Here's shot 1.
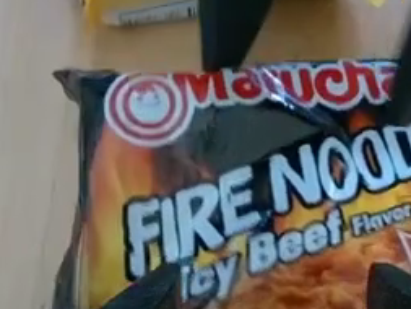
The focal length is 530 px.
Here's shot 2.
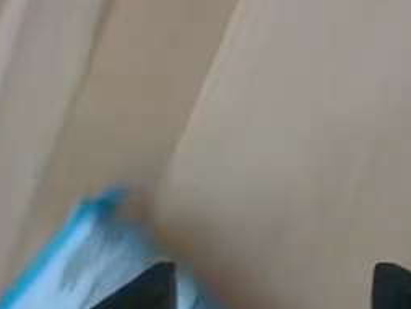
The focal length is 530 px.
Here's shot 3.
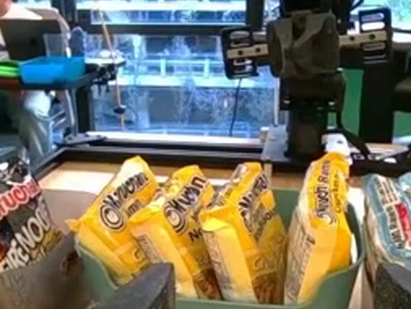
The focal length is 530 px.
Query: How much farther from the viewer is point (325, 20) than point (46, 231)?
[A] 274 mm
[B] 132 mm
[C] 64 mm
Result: [B] 132 mm
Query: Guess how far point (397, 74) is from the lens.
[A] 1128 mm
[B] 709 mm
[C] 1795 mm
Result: [A] 1128 mm
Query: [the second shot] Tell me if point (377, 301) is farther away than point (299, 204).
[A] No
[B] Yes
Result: [A] No
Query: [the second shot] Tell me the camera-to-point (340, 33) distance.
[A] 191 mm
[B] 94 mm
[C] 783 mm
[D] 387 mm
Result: [A] 191 mm
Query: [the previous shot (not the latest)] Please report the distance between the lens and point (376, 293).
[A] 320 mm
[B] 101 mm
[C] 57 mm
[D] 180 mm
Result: [B] 101 mm
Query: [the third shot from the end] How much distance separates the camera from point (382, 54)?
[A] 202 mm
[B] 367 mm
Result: [A] 202 mm
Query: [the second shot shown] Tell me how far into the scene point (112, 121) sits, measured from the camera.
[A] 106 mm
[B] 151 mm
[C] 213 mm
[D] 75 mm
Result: [C] 213 mm
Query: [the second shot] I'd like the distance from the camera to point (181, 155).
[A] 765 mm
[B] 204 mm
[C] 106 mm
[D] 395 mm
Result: [B] 204 mm
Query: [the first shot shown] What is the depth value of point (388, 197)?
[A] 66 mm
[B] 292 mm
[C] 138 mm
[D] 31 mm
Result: [C] 138 mm
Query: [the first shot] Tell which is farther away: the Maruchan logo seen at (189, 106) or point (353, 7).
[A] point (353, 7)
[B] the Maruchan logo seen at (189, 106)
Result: [A] point (353, 7)
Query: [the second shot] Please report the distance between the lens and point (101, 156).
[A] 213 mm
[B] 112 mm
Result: [A] 213 mm
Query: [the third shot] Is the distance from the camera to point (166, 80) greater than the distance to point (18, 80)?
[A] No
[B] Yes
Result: [B] Yes
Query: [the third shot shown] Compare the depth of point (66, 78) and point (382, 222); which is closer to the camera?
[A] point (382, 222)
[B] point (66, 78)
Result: [A] point (382, 222)
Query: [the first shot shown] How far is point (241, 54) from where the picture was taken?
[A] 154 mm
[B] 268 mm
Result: [A] 154 mm
